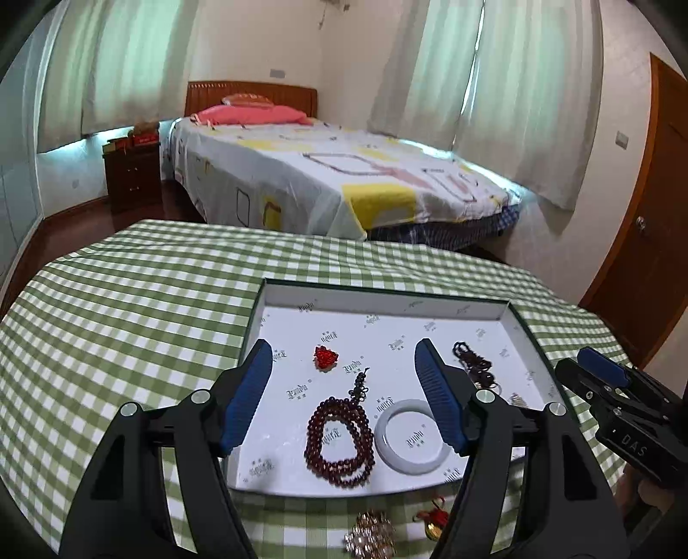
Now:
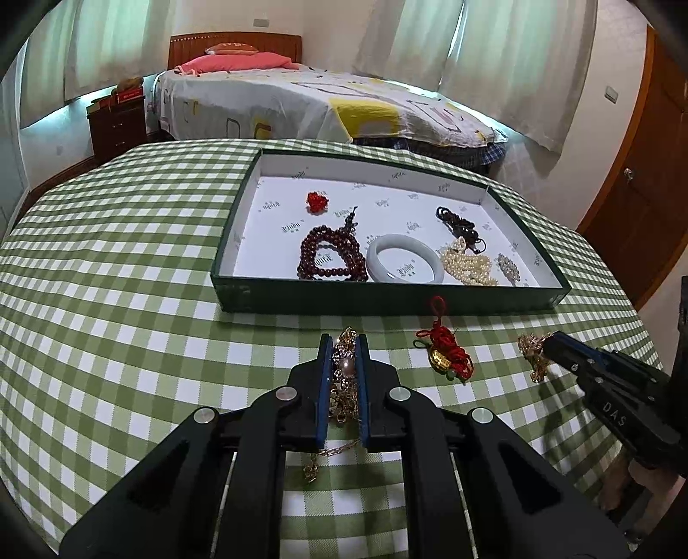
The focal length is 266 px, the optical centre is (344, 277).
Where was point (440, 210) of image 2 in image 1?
[457, 346]
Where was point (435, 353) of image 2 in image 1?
[431, 525]
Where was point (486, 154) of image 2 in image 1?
[501, 219]
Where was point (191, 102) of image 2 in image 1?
[203, 161]
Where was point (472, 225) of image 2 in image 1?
[489, 364]
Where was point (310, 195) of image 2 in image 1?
[318, 349]
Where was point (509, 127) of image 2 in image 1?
[522, 186]
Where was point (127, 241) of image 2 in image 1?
[127, 381]
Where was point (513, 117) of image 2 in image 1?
[527, 177]
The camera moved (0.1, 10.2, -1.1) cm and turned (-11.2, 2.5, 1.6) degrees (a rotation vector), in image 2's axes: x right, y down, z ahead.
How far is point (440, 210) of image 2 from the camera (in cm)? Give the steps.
Match in image 1: (457, 346)
Lens distortion: too large to triangulate
Depth: about 31.2 cm
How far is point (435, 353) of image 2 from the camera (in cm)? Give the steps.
Match in image 1: (431, 525)
Lens distortion: too large to triangulate
Depth: about 16.6 cm
